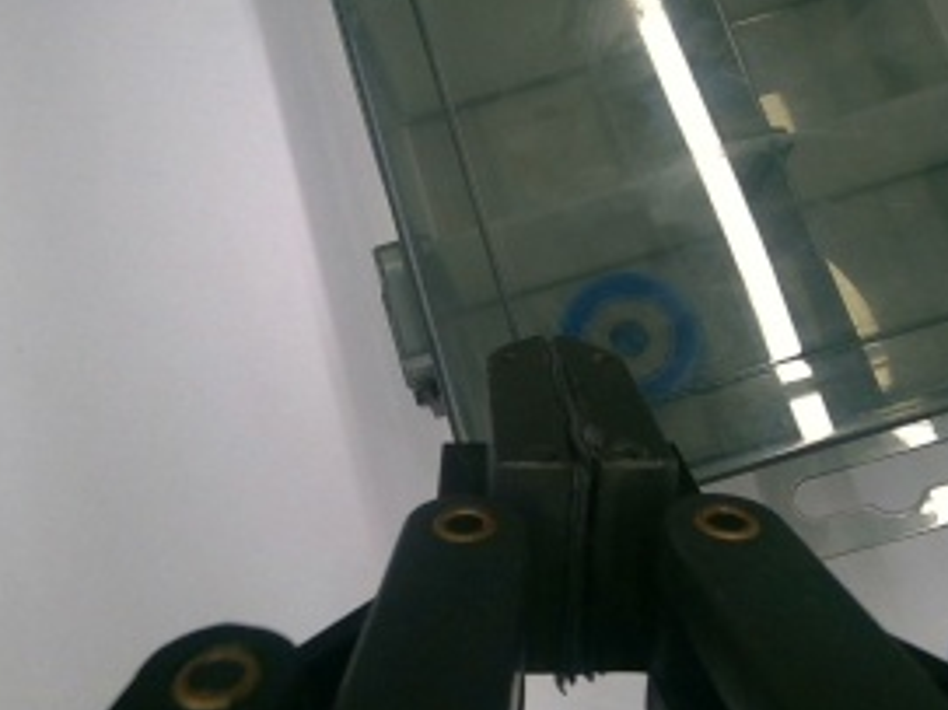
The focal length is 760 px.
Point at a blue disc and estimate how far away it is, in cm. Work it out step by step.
Location: (627, 306)
Edges: (586, 287), (693, 367)
Size in pixels = sqrt((693 - 586)^2 + (367 - 287)^2) = 134 px
Real size: about 2.7 cm
Distance from the camera = focal length * real size / size in pixels = 760 * 2.7 / 134 = 15.3 cm
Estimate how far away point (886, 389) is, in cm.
11.8
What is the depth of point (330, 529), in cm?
16.4
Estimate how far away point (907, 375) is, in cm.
11.7
